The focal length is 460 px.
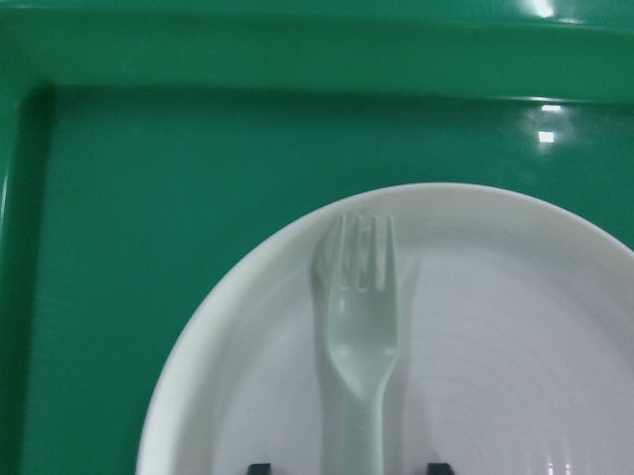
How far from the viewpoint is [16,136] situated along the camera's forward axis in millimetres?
163

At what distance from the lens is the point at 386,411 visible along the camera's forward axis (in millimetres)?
151

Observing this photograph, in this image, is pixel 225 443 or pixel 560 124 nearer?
pixel 225 443

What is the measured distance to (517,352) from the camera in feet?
0.515

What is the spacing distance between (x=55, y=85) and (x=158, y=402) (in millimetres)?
119

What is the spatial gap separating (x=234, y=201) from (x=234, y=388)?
0.064 meters

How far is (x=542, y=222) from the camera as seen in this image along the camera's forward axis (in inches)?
5.96

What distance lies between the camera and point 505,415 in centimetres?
15.3

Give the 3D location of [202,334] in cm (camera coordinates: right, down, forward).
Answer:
(-3.6, 3.0, 14.3)

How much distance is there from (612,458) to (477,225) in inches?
3.50

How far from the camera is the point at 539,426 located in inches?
6.01

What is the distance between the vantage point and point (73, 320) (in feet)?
0.519

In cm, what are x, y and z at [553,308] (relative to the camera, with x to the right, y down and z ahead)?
(8.2, 2.4, 15.9)

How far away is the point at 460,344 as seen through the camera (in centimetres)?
15.7

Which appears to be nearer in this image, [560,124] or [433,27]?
[433,27]

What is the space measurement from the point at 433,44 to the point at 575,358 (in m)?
0.117

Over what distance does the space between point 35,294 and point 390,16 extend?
152mm

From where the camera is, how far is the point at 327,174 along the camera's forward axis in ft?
0.552

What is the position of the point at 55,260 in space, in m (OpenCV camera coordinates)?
(-0.091, 0.007, 0.161)

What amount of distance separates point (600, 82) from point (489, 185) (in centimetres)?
5.4

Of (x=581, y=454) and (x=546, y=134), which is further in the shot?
(x=546, y=134)
